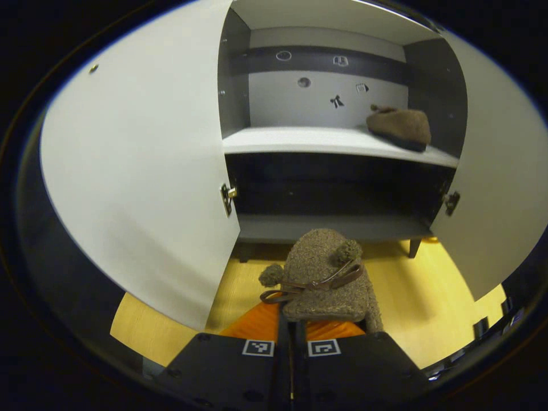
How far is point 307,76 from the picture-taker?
14.96 inches

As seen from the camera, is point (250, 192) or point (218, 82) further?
point (250, 192)

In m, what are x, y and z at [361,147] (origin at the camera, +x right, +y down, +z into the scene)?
(0.136, -0.105, 0.252)

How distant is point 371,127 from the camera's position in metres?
0.336

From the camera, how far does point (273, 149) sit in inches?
10.81

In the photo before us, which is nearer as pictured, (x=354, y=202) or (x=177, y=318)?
(x=177, y=318)

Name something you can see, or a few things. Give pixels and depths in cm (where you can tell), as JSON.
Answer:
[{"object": "fuzzy brown shoe", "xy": [323, 274]}, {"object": "yellow wooden floor", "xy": [429, 303], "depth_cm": 24.9}, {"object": "open shoe cabinet", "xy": [326, 140], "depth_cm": 28.9}]

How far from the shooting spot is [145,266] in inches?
5.00

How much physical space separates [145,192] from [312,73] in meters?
0.515

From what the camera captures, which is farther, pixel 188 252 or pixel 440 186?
pixel 440 186

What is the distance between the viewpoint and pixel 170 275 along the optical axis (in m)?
0.161

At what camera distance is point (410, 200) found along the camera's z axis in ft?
1.339

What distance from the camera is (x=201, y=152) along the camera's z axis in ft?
0.722

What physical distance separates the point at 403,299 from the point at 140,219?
49.7 centimetres

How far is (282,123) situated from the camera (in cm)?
48.1

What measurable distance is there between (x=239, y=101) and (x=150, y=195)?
358mm

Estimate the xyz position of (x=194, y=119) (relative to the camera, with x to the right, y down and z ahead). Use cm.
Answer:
(-10.2, -12.2, 19.1)

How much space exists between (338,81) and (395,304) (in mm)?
667
